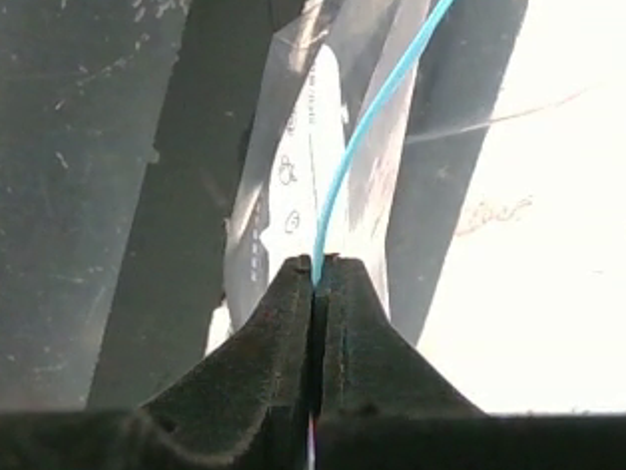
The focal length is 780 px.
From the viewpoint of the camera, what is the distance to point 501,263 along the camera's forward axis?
0.38 metres

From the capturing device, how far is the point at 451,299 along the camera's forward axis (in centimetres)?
38.4

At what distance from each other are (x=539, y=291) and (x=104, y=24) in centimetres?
25.3

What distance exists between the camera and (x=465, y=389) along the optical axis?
390mm

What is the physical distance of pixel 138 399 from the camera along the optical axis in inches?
16.62

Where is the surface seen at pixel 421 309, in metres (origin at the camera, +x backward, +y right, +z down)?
(-0.388, 0.054, 0.036)

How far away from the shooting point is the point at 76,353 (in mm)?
424

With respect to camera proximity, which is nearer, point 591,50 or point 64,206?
point 591,50

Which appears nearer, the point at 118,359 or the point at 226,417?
the point at 226,417

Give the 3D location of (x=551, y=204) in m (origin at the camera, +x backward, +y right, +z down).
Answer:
(-0.368, 0.114, -0.015)

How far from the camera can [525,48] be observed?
0.36 meters

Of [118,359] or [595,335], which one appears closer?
[595,335]

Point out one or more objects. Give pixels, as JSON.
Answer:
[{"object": "zipper", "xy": [401, 68]}]

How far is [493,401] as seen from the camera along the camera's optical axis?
0.39m

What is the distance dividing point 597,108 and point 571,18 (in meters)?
0.04

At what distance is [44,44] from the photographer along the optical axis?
15.81 inches

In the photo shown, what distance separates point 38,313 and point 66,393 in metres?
0.04

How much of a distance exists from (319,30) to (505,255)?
0.14m
